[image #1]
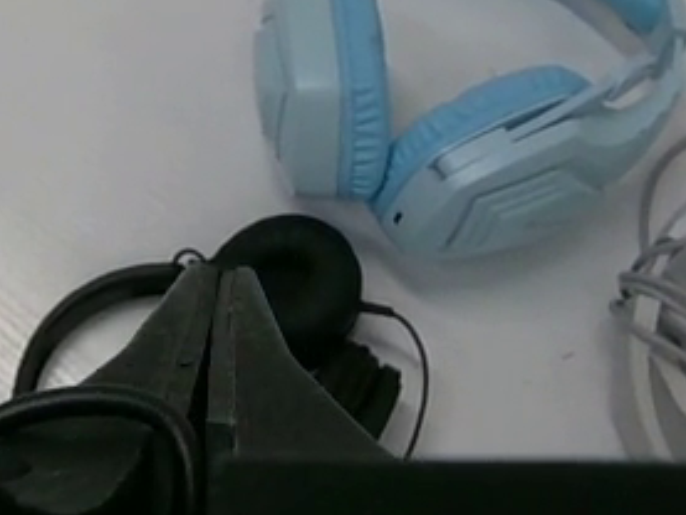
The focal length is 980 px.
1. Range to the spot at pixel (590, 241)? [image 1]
0.491 m
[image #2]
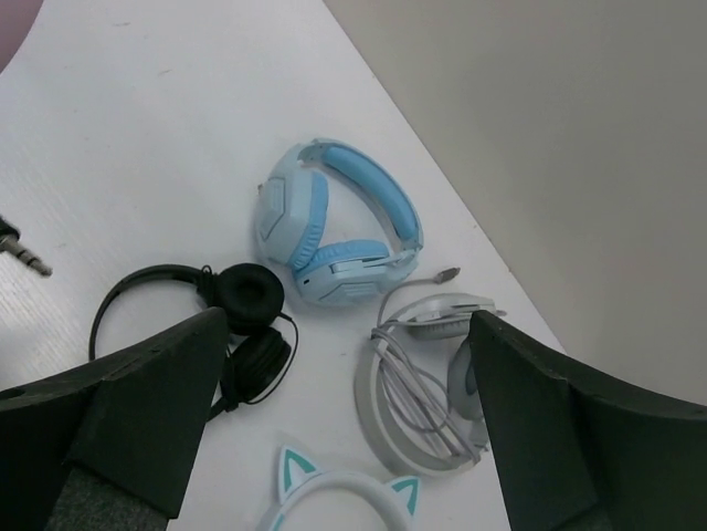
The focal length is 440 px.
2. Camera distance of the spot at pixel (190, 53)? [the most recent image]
0.507 m
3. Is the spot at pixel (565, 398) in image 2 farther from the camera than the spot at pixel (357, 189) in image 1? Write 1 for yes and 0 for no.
0
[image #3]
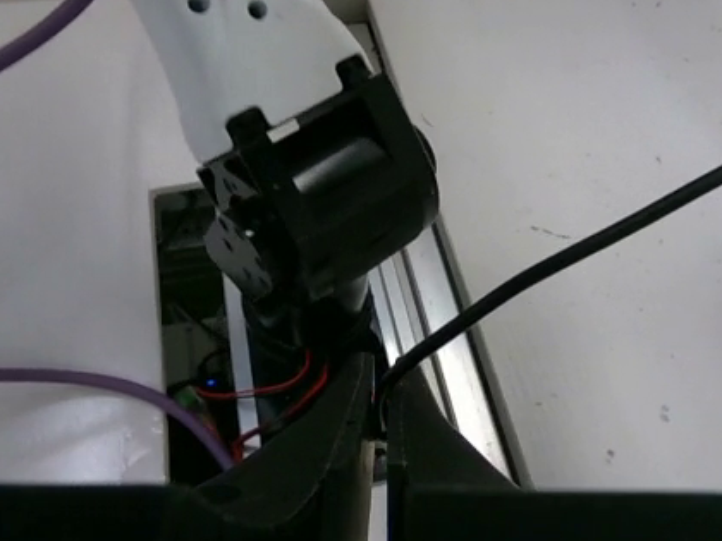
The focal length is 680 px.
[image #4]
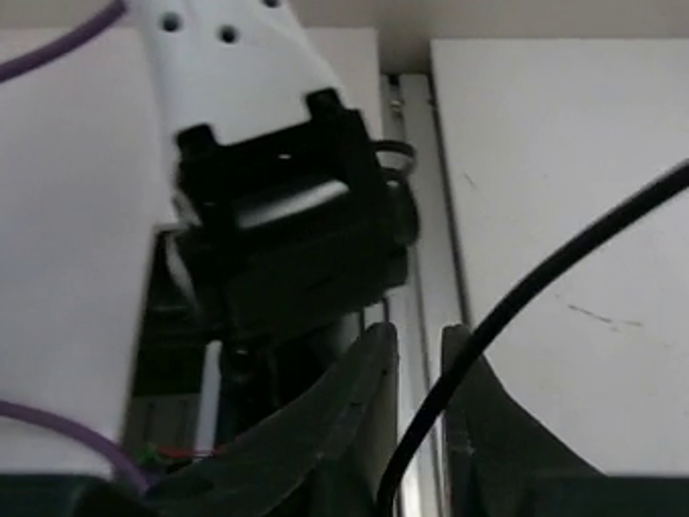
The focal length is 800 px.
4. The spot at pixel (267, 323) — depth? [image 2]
0.410 m
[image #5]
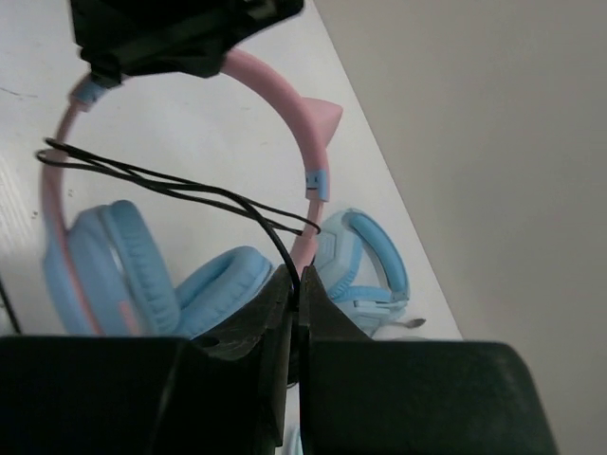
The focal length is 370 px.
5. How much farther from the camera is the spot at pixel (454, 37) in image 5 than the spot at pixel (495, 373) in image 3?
0.313 m
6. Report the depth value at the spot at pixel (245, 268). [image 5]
0.247 m
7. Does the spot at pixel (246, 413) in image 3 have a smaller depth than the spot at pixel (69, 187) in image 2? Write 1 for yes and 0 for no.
1
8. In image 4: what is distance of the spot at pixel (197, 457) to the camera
0.362 m
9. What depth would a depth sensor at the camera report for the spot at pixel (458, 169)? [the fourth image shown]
0.489 m
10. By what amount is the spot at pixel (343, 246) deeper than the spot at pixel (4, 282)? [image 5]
0.177 m
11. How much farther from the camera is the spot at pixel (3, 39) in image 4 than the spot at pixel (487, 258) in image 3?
0.177 m
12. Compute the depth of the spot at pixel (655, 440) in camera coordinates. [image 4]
0.361 m
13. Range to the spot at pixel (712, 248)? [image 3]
0.406 m
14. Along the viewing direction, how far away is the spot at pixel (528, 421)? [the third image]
0.341 m
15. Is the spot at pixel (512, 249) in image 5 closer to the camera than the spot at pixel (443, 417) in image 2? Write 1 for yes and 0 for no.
0
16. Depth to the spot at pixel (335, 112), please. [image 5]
0.284 m
